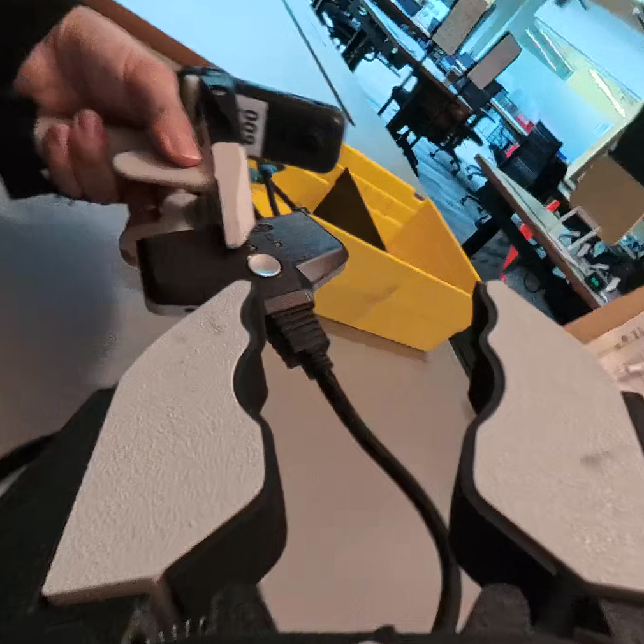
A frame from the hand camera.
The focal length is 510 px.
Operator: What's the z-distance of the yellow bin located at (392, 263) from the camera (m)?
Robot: about 0.466 meters
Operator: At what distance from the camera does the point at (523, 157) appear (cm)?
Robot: about 465.6 centimeters
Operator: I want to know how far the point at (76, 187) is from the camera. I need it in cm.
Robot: about 27.9 centimeters
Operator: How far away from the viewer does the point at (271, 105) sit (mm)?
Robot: about 333 millimeters
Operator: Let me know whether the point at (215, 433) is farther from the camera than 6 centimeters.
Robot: yes
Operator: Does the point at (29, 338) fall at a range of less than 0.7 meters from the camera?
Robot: yes
